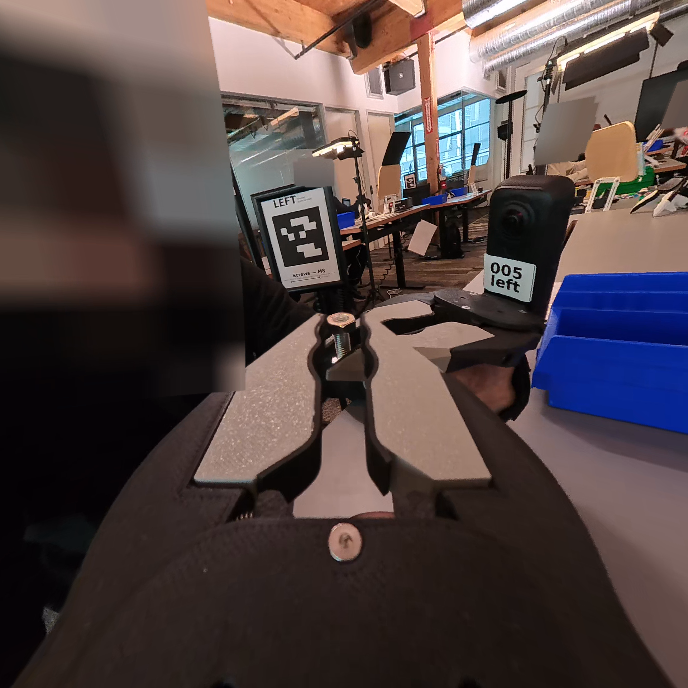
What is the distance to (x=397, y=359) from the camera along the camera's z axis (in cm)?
10.1

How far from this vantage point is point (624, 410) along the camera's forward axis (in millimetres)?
301

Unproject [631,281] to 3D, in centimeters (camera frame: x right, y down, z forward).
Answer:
(39.7, -8.6, 39.9)

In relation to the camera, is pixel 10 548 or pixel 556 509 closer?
pixel 556 509

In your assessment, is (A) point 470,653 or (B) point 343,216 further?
(B) point 343,216

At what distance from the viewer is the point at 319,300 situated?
2.082 m

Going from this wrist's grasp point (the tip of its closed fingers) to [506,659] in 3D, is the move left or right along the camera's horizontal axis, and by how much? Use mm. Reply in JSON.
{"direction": "right", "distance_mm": 22}

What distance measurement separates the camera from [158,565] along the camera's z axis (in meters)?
0.050

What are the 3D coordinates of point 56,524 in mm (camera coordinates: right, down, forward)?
(-325, 203, 326)

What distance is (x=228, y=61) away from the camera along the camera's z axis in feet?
10.933

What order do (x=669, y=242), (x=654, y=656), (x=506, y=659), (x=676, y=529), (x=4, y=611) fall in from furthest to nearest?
(x=669, y=242) > (x=4, y=611) > (x=676, y=529) > (x=654, y=656) > (x=506, y=659)

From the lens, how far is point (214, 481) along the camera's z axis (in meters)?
0.063

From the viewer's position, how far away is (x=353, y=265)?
2199 millimetres

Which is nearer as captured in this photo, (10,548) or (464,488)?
(464,488)

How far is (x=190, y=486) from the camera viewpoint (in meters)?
0.062

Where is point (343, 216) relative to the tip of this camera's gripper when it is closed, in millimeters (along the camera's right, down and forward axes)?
(-1, -1015, 2189)

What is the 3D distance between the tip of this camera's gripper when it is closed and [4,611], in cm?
41.2

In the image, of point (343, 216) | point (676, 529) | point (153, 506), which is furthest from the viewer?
point (343, 216)

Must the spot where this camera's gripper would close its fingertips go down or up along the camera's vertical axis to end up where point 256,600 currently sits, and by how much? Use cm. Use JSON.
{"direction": "down", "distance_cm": 5.3}

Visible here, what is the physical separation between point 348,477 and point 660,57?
807.3cm

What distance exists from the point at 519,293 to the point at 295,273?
78.4 cm

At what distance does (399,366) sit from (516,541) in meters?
0.055

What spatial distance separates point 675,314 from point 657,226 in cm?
83.2

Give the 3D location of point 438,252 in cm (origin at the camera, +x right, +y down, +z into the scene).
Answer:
(147.2, -142.7, 450.0)

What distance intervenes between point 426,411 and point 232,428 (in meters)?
0.052

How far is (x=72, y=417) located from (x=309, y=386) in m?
0.352

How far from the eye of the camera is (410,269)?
4014 millimetres
